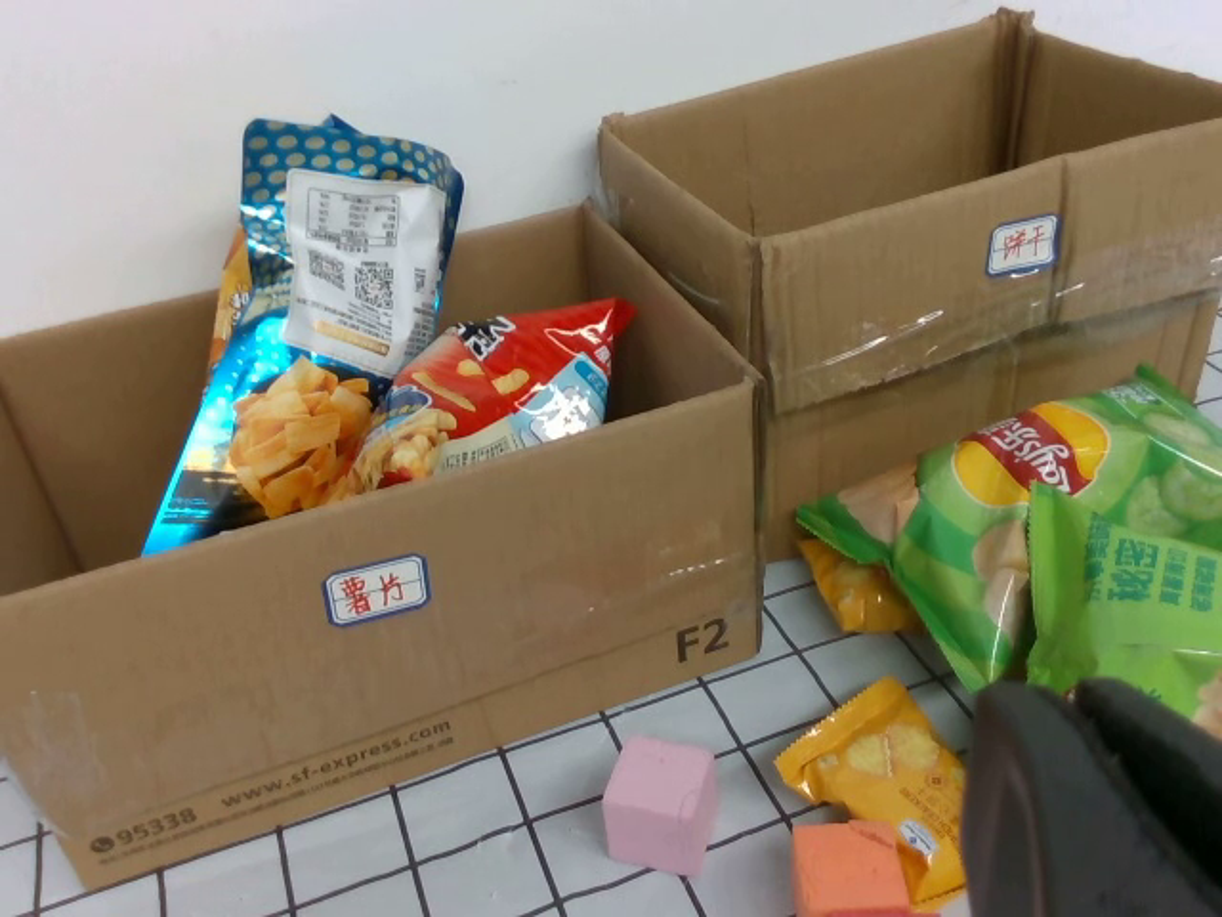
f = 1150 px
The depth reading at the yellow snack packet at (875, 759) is 18 inches.
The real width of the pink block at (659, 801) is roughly 2 inches.
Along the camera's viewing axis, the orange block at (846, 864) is 16 inches out.
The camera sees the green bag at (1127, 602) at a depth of 16 inches.
